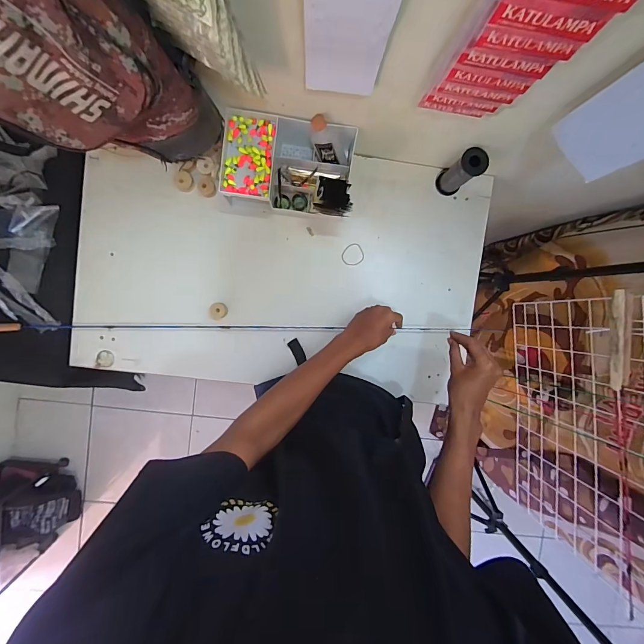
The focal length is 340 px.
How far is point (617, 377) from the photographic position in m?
0.638

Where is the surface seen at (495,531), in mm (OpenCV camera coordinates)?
(528, 639, 1049)

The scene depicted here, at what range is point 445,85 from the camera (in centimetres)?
43.1

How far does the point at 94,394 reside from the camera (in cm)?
137.0

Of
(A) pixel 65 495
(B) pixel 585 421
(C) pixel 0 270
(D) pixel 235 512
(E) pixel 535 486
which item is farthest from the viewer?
(A) pixel 65 495

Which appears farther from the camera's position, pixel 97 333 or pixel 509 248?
pixel 509 248

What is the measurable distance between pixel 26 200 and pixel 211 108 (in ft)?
1.350

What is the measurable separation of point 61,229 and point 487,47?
753 mm

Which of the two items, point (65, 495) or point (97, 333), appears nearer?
point (97, 333)

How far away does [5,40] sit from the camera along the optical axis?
0.892ft

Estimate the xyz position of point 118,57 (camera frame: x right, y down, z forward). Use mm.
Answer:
(-200, -261, 339)

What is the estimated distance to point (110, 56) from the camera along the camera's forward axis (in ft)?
1.107

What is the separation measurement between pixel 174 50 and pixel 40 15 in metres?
0.171

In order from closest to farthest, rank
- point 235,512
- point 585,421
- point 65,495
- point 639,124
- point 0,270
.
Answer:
point 235,512, point 639,124, point 0,270, point 585,421, point 65,495

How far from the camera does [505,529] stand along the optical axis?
103.4 centimetres

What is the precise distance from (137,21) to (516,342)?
1052 millimetres

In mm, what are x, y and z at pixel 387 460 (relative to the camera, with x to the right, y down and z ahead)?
(82, 174, 430)

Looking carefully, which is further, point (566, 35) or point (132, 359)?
point (132, 359)

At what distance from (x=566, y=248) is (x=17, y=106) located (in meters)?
1.115

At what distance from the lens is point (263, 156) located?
61.0 centimetres

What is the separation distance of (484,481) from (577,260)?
759 millimetres

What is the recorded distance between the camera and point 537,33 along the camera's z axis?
0.321 metres

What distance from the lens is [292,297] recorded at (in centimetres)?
75.7
